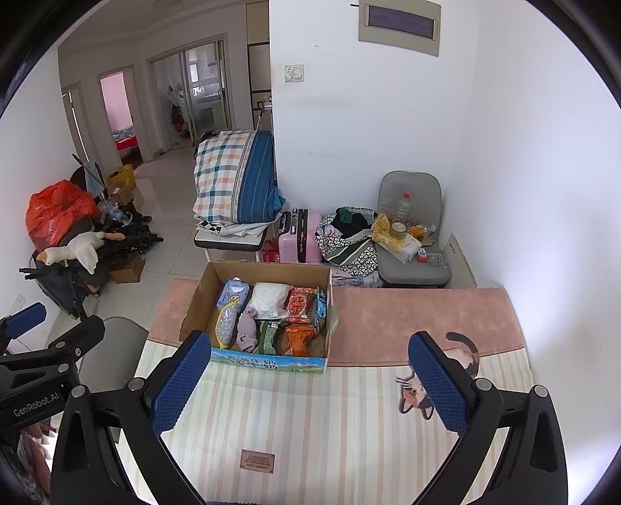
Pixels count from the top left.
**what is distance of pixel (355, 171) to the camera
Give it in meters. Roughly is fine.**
1.18 m.

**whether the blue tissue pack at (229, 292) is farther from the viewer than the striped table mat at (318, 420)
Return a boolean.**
True

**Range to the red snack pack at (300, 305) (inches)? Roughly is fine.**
24 in.

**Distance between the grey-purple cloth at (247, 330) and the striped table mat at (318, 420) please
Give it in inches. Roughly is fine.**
11 in.

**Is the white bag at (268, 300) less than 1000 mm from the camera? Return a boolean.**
True

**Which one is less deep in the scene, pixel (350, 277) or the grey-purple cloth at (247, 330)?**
The grey-purple cloth at (247, 330).

